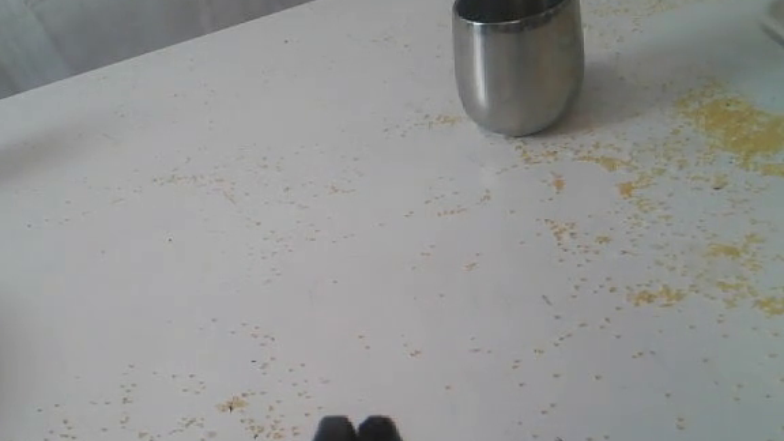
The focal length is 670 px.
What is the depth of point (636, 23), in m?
0.469
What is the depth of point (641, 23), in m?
0.467
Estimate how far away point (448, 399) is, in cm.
28.1
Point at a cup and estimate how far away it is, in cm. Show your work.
Position in the image: (519, 38)
Opposite edges: (455, 63), (583, 63)
Size in pixels = 583 − 455 = 128 px
True size ≈ 7.1 cm
Distance from the camera = focal length × true size ÷ size in pixels = 670 × 7.1 ÷ 128 = 37.2 cm
